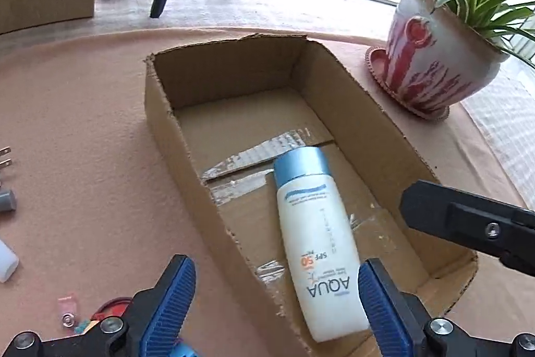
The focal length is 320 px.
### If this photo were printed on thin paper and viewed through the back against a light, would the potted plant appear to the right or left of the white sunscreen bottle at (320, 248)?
left

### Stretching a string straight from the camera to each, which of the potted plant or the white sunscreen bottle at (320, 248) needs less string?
the white sunscreen bottle

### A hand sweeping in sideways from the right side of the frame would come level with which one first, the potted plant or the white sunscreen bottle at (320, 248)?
the potted plant

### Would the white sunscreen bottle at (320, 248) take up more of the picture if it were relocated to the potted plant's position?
no

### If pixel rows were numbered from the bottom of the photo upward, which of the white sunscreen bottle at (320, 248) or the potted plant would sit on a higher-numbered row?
the potted plant

